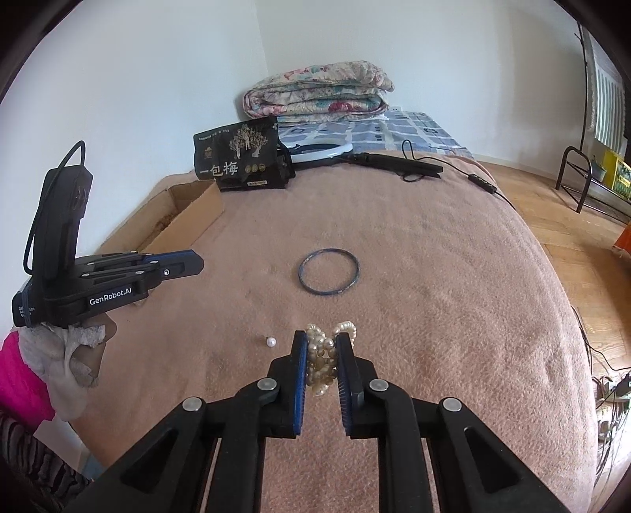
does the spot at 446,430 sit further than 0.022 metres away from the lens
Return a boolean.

true

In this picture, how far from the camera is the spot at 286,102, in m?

Roughly 0.992 metres.

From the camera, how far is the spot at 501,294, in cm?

It's roughly 22.0 centimetres from the lens.

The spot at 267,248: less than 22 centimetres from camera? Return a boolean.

false

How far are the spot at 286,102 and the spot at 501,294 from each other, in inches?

I get 48.3 inches.

